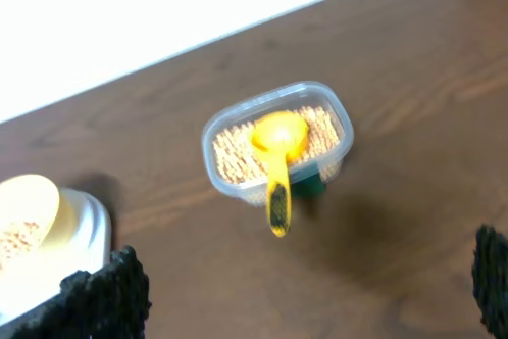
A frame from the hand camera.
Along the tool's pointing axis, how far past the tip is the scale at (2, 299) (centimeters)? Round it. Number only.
17
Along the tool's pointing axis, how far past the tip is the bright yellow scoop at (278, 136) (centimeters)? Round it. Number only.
28
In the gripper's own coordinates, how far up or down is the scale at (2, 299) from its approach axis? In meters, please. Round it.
down 0.21
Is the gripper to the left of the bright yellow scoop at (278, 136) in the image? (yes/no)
no
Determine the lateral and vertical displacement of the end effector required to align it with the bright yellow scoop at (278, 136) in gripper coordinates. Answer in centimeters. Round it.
left 2 / down 7
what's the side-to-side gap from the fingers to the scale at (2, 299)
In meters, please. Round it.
left 0.31
